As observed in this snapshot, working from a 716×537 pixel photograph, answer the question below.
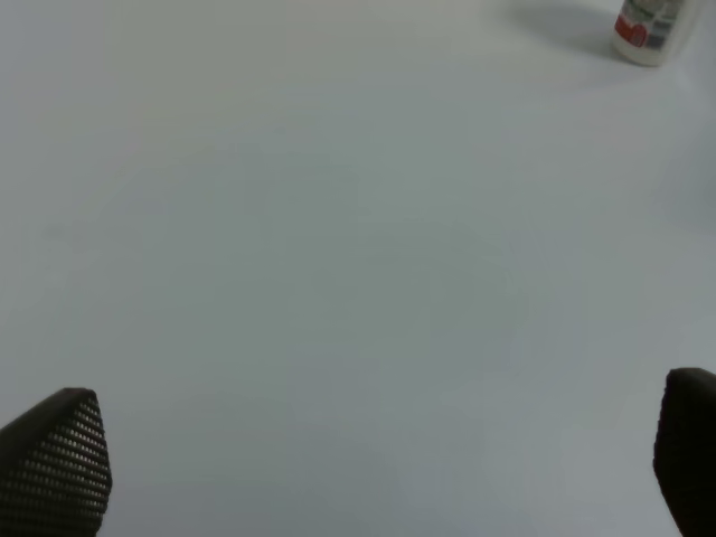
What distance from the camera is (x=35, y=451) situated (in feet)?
0.318

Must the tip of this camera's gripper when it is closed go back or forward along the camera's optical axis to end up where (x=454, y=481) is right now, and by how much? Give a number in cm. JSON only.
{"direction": "forward", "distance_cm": 22.5}

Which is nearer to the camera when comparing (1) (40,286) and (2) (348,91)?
(1) (40,286)

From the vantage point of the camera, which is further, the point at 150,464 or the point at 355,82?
the point at 355,82

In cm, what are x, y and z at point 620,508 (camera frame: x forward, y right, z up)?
(34.1, 12.8, -11.8)

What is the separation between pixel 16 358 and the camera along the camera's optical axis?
0.374 meters

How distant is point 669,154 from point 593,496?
25.6 cm

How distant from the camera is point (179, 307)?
1.303ft

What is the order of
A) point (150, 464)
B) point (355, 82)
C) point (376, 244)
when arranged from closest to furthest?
1. point (150, 464)
2. point (376, 244)
3. point (355, 82)

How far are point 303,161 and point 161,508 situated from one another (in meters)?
0.239

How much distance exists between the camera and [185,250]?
0.420 meters

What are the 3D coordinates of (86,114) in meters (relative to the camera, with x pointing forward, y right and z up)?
(0.484, -0.193, 0.109)

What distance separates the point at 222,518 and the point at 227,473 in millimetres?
22

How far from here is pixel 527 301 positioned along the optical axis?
0.408 metres

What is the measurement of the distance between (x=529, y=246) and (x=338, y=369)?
148mm

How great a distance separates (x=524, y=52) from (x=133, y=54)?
30.0cm

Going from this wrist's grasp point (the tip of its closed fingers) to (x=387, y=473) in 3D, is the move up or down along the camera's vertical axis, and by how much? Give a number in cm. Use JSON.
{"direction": "down", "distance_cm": 7.5}

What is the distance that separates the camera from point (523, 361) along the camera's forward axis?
385 millimetres

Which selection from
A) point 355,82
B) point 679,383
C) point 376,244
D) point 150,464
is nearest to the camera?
point 679,383

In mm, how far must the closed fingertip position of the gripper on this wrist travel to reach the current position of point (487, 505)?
243

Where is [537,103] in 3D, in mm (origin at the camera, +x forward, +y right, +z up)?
(504, 129, 123)

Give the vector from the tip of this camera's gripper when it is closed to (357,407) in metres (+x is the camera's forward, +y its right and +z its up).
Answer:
(0.246, -0.006, -0.046)

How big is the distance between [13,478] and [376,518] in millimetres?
264

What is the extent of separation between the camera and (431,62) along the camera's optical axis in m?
0.528

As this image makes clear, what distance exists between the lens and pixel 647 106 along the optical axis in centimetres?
50.5

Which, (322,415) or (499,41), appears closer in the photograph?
(322,415)

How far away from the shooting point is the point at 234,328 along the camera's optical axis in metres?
0.391
